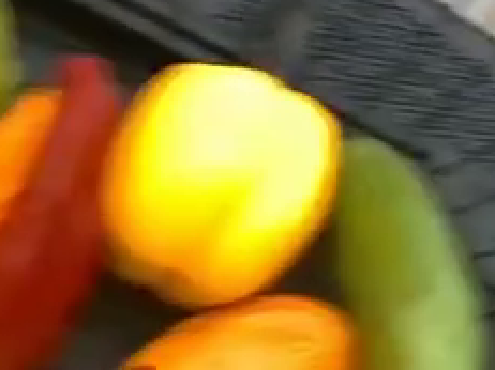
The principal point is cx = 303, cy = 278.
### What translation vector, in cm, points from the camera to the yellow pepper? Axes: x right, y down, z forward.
(-2.8, -3.1, 21.7)

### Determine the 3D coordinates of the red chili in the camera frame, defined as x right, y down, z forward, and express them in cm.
(-8.2, -1.1, 20.2)

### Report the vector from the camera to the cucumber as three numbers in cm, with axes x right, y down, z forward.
(3.1, 0.9, 21.4)

